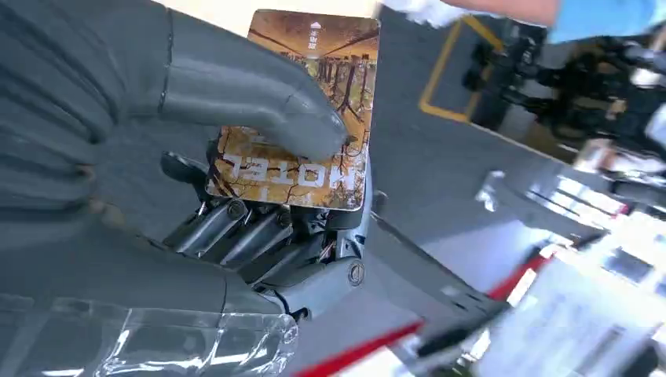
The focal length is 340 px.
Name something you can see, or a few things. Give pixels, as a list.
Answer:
- card (345, 83)

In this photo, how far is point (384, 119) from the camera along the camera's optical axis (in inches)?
73.58

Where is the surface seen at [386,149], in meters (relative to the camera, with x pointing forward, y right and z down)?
(2.002, 0.312, -0.243)

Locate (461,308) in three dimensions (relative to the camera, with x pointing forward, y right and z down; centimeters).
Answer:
(108.0, 40.8, 37.5)

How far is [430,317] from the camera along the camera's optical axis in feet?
3.682

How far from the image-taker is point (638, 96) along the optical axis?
1577 millimetres

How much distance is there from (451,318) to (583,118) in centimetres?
138.5

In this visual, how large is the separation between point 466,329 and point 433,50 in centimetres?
147.5

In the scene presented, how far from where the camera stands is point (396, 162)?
2126 mm

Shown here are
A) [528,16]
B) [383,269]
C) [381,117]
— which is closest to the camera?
[528,16]

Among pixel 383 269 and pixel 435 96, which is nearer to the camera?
pixel 383 269

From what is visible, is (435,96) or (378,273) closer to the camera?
(378,273)

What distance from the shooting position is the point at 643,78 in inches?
62.23

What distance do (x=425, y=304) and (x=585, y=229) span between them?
7.453 ft

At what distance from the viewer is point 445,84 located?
2.086 meters

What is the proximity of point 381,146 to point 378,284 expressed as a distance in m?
0.914

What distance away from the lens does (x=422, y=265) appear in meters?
1.263

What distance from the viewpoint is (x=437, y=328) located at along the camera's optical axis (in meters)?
1.105
